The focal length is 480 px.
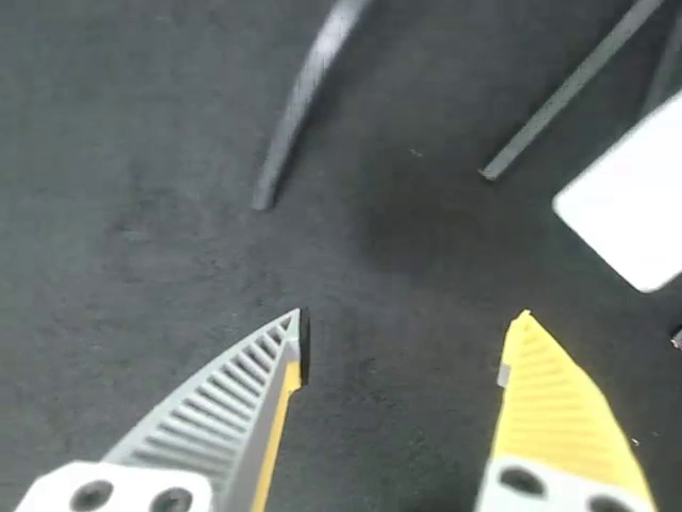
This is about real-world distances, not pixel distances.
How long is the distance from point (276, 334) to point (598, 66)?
0.109m

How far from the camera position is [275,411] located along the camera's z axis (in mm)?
104

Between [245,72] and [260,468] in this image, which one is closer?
[260,468]

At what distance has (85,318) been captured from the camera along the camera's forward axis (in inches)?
6.32

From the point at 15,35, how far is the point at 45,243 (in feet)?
0.197

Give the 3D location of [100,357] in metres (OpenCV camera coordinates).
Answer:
(-0.078, 0.037, 0.166)

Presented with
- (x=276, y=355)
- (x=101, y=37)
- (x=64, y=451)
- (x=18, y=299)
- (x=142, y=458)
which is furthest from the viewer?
(x=64, y=451)

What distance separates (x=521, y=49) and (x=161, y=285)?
12.5cm

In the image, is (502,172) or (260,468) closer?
(260,468)

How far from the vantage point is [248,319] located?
6.24 inches

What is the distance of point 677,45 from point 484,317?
0.297 feet

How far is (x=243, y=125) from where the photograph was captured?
13.7 cm

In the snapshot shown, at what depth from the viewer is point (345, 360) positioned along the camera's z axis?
0.533 ft

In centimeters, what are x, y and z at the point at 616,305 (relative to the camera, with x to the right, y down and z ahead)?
(9.0, 1.7, 15.3)

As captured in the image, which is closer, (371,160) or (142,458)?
(142,458)

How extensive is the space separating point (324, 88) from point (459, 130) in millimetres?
39

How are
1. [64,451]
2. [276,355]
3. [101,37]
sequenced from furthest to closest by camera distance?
[64,451], [101,37], [276,355]

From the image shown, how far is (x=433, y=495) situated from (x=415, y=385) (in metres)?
0.050

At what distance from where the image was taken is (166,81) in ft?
0.438

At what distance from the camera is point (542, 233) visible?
145 millimetres

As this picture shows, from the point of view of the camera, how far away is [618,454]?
0.267 ft

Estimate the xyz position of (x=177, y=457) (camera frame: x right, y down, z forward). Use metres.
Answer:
(-0.026, 0.035, 0.082)

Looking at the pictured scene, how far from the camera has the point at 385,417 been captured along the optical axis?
170 millimetres
